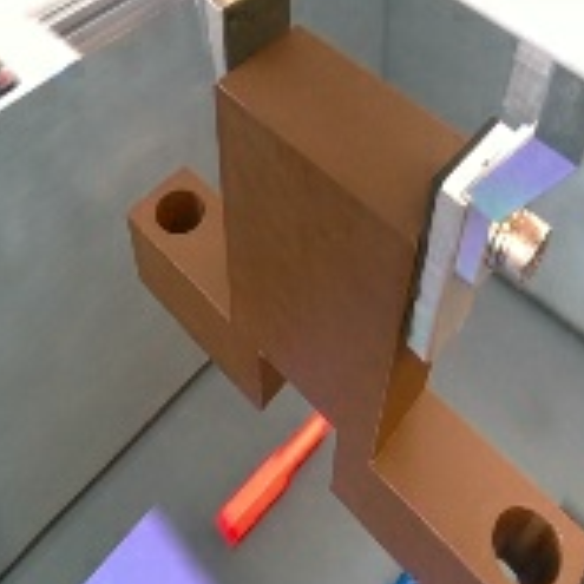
What's the distance to point (284, 79) from the camera position? No need to be exact.
15 centimetres
What depth does the camera see point (359, 529) at? No need to be exact.
41 centimetres
How far apart are point (359, 529) and point (284, 79) in real space, point to point? No need to be exact.
32 centimetres
